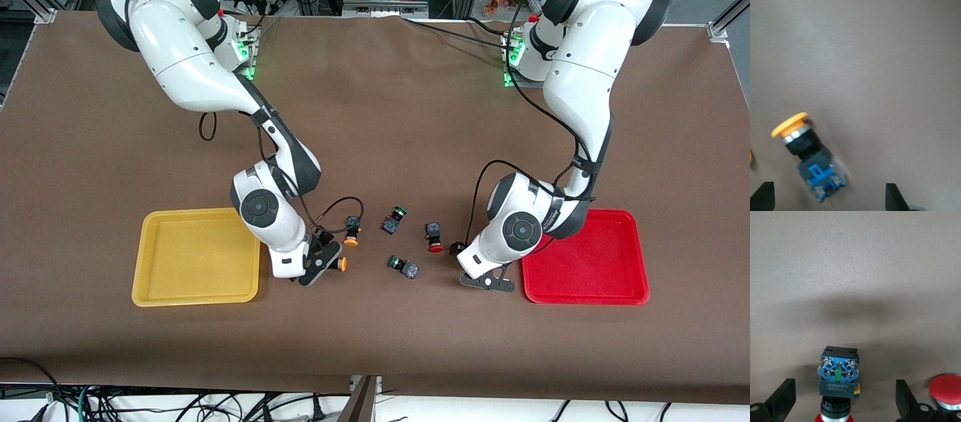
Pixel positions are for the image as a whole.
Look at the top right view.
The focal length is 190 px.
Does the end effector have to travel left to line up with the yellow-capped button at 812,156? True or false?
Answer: true
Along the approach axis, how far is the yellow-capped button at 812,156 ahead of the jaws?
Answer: The along-axis distance from the fingertips to the yellow-capped button at 812,156 works out to 0.6 centimeters.
